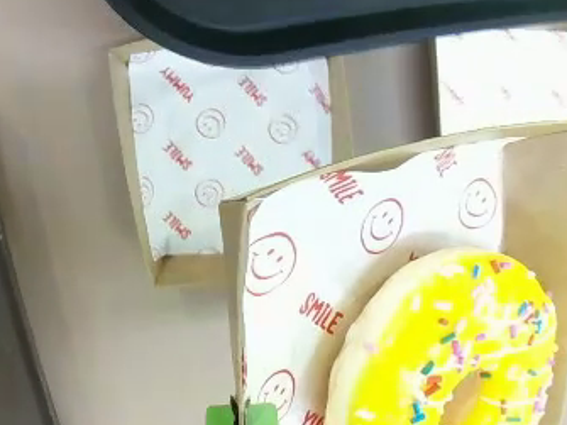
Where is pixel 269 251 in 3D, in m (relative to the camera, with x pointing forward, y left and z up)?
(0.137, 0.003, -0.009)

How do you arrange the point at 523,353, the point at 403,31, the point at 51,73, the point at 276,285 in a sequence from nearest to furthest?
the point at 276,285
the point at 523,353
the point at 403,31
the point at 51,73

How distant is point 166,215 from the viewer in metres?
0.378

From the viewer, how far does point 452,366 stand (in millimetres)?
168

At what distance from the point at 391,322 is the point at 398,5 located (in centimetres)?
14.7

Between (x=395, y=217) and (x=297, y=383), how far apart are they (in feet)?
0.163

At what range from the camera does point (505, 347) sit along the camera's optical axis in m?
0.176

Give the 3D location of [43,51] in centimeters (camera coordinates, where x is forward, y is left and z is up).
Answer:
(34.1, 14.2, 9.9)

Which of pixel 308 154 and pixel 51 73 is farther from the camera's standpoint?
pixel 308 154

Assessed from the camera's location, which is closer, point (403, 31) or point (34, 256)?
point (403, 31)

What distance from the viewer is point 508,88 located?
1.327 ft

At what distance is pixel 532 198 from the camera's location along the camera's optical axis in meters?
0.181

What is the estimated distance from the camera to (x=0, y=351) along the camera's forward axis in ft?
1.222

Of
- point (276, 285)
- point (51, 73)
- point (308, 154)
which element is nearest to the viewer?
point (276, 285)

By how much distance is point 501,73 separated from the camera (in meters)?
0.401

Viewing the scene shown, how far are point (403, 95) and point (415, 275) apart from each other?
0.256m

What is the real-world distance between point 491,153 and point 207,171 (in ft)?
0.753

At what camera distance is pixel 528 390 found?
0.605ft

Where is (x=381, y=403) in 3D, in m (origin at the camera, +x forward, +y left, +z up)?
(0.159, -0.027, -0.051)

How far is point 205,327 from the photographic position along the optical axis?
40.1 cm

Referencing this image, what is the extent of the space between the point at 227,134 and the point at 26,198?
5.19 inches

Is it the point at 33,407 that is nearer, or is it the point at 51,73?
the point at 51,73

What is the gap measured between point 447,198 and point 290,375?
0.064 m
